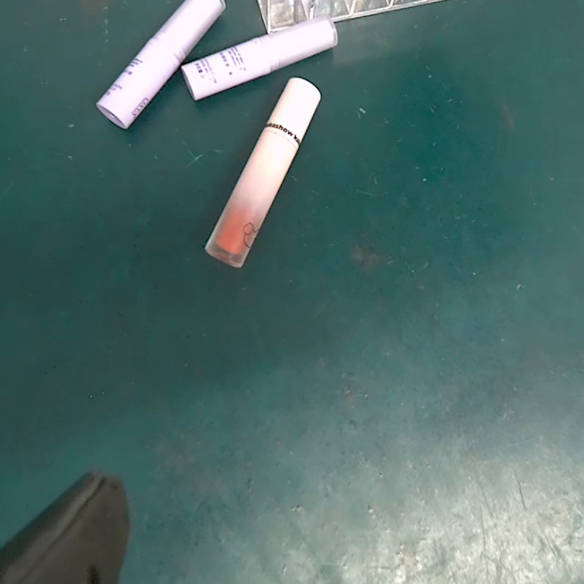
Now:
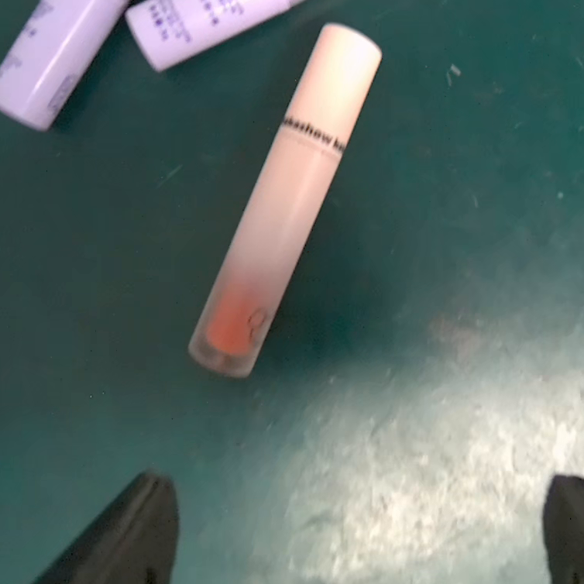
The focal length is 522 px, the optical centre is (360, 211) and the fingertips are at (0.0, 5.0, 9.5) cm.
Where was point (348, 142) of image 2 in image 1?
[302, 139]
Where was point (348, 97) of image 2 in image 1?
[303, 114]
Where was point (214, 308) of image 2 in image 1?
[221, 225]
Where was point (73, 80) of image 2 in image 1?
[146, 101]
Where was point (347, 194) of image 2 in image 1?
[300, 174]
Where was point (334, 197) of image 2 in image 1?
[292, 173]
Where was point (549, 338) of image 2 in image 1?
[421, 261]
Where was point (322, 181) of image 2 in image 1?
[287, 158]
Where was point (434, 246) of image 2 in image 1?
[351, 204]
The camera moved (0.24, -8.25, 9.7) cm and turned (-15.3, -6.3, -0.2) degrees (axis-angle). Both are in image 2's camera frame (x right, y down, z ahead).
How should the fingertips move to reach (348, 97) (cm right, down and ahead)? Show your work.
Same point in image 1: (303, 114)
Lens distortion: small
Corrected for the turn = (303, 114) rotated by (15.3, 6.3, 0.2) degrees = (359, -41)
Disparity in y = -41 − 97 = -138 px
Pixels from centre = -41 − 211 = -252 px
Depth = (focal length × move down − pixels from centre × move ahead) / disparity = (522 × (-8.25) − (-252) × 9.7) / (-138) = (-4306.5 − (-2444.4)) / (-138) = -1862.1 / (-138) = 13.5 cm
Right of the camera ≈ -0.3 cm
Down from the camera ≈ -2.8 cm
Offset = (right, down, depth) − fingertips = (-0.3, -2.8, 13.5) − (0.0, 5.0, 9.5) = (-0.3, -7.8, 4.0) cm
Would closing now pinch that exact spot? no
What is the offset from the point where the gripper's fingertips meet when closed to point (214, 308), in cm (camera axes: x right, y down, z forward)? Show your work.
Same point in image 1: (221, 225)
Lens distortion: small
Corrected for the turn = (221, 225) rotated by (15.3, 6.3, 0.2) degrees = (278, 84)
Disparity in y = 84 − 308 = -224 px
Pixels from centre = 84 − 211 = -127 px
Depth = (focal length × move down − pixels from centre × move ahead) / disparity = (522 × (-8.25) − (-127) × 9.7) / (-224) = (-4306.5 − (-1231.9)) / (-224) = -3074.6 / (-224) = 13.7 cm
Right of the camera ≈ -3.9 cm
Down from the camera ≈ 2.4 cm
Offset = (right, down, depth) − fingertips = (-3.9, 2.4, 13.7) − (0.0, 5.0, 9.5) = (-3.9, -2.6, 4.2) cm
Would closing now pinch that exact spot? no
